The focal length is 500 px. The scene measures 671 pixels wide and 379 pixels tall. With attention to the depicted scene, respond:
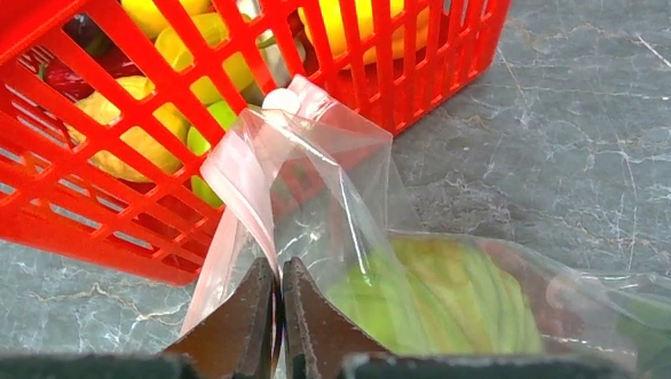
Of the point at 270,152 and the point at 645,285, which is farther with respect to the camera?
the point at 645,285

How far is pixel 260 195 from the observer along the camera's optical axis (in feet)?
0.445

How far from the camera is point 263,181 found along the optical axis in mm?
139

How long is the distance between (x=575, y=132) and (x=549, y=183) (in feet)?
0.126

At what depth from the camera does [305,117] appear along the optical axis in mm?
172

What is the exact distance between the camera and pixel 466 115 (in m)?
0.337

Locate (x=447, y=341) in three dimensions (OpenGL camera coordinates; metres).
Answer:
(0.054, -0.075, -0.248)

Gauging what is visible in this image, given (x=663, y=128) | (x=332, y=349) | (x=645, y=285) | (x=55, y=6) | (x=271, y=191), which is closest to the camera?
(x=332, y=349)

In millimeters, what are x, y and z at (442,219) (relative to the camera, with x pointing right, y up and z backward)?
(64, -18, -308)

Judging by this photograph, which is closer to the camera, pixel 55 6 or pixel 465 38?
pixel 55 6

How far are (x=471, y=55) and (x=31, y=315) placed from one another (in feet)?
1.145

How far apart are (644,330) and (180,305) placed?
263 millimetres

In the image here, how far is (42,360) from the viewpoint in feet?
0.102

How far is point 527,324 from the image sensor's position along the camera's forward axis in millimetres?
259

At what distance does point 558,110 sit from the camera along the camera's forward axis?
0.325 metres

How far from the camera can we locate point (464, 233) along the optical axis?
11.89 inches

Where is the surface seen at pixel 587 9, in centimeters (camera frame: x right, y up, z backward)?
(16.7, 12.0, -35.4)

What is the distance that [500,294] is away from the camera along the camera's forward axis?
0.870ft

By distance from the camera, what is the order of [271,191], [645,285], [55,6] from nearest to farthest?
1. [55,6]
2. [271,191]
3. [645,285]

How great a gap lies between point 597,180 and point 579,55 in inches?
3.55

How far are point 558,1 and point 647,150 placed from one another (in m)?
0.125

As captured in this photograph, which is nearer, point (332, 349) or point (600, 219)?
point (332, 349)

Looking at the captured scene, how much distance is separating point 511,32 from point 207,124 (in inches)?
10.23
